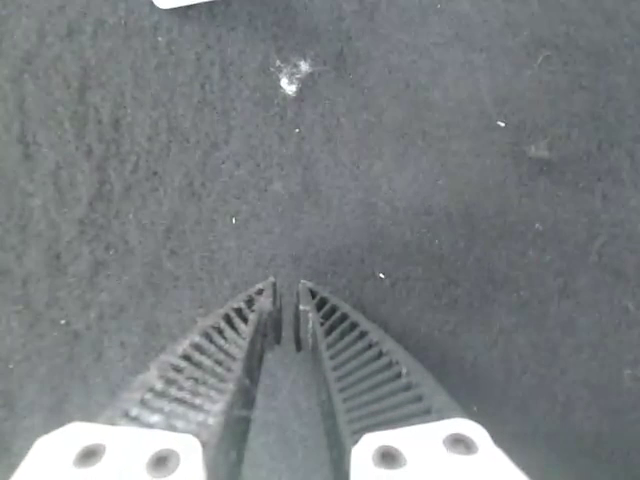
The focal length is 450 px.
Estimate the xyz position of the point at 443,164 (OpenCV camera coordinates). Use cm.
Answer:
(3.8, -2.0, 13.4)

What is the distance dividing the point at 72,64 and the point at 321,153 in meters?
0.083

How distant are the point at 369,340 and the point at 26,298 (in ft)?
0.348

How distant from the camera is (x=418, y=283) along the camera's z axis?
0.431 feet

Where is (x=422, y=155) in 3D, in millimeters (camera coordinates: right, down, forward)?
(32, -23, 134)

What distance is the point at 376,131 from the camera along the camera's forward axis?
0.136 meters

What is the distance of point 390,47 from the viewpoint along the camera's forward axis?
0.452ft

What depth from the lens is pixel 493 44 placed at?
0.447 ft

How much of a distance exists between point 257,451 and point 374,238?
0.236 feet

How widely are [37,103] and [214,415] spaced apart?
0.117 m

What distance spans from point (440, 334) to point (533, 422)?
3.6 centimetres

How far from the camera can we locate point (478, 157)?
0.133 meters

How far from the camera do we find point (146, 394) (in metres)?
0.085

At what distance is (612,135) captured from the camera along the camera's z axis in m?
0.132

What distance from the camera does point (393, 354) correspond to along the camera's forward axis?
0.315 feet

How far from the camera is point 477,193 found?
0.434 ft

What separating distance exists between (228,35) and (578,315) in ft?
0.432

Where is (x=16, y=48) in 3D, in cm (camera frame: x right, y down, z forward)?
(-9.5, -5.9, 14.4)
